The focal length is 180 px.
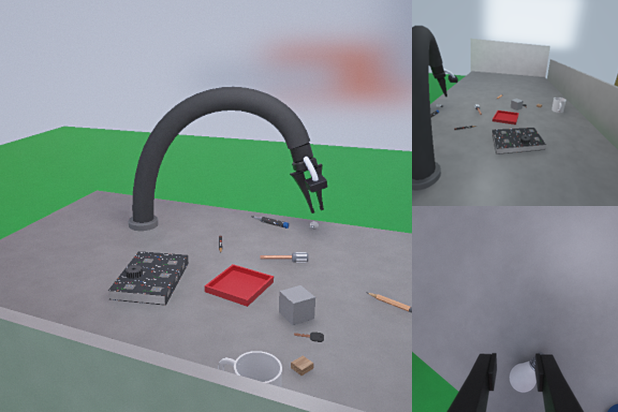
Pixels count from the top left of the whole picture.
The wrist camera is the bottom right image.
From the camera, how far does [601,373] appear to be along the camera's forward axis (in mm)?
147

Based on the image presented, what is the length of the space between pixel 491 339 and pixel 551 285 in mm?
73

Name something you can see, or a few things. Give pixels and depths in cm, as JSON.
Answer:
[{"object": "bulb", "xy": [524, 376], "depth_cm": 14.2}]

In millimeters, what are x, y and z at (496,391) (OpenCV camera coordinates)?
(-18, 79, 173)

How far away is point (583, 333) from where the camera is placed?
147 mm

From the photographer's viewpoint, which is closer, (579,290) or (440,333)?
(579,290)

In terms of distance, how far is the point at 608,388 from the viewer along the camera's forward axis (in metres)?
0.147

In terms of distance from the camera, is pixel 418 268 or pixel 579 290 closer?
pixel 579 290

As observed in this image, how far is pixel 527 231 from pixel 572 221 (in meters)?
0.035

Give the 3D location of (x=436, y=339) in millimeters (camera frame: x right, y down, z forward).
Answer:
(-79, 30, 182)

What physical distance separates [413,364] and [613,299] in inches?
53.08

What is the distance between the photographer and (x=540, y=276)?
0.491 ft

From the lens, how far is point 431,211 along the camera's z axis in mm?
167

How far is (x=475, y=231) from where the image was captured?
6.24 inches

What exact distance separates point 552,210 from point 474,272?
0.082 metres

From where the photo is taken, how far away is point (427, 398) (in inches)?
47.35

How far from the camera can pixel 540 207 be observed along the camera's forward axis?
0.143 metres
